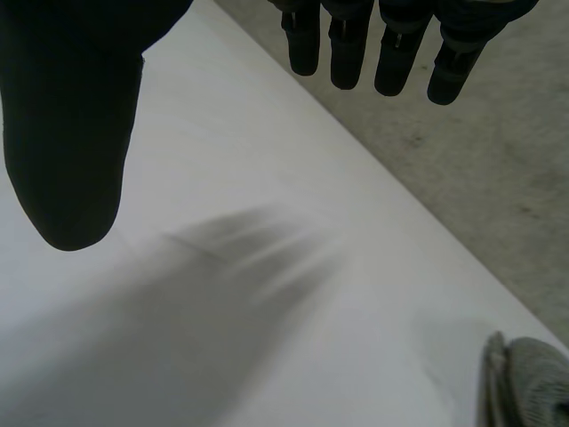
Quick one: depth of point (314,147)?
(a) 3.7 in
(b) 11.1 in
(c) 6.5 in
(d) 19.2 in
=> d
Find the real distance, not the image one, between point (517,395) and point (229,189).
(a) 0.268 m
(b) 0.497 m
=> a
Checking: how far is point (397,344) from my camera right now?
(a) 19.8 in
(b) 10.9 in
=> b
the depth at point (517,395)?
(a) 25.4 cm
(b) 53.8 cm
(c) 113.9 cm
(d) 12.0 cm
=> a
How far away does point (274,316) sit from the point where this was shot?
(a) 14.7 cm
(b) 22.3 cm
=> b
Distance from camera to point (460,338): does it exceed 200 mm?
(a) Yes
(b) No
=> a
